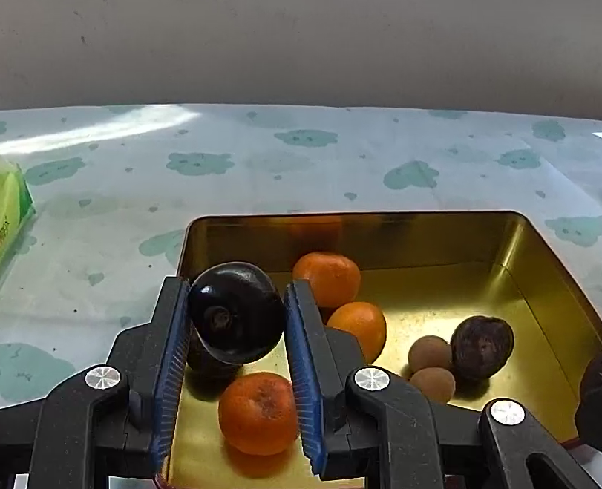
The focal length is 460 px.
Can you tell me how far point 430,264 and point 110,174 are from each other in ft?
0.968

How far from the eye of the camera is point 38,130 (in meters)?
0.459

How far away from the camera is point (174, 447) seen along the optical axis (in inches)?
8.18

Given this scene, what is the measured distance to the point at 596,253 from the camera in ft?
1.152

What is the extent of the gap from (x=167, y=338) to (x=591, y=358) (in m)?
0.245

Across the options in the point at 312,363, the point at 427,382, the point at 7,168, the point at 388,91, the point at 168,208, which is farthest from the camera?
the point at 388,91

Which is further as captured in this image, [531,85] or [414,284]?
[531,85]

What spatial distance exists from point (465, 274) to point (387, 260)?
64mm

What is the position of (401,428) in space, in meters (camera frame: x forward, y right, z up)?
(0.074, 0.018, -0.032)

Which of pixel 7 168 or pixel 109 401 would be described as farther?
pixel 7 168

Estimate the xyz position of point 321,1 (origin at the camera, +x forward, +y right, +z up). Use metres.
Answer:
(0.570, 0.037, 0.334)

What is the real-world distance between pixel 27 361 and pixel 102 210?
0.162 meters

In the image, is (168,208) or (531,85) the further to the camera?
(531,85)

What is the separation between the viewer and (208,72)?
0.626 meters

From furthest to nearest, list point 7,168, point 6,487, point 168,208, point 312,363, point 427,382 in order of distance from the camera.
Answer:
point 168,208 > point 7,168 > point 427,382 > point 312,363 > point 6,487

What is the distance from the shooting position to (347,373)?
0.301ft

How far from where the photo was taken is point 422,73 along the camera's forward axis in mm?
641

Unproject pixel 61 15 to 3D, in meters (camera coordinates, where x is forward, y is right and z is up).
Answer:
(0.549, -0.353, 0.335)

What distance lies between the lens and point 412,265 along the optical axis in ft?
1.065

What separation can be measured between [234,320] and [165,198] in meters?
0.288

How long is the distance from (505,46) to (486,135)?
0.215 metres

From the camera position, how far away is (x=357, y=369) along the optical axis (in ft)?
0.292

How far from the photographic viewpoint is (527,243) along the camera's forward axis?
0.981 ft
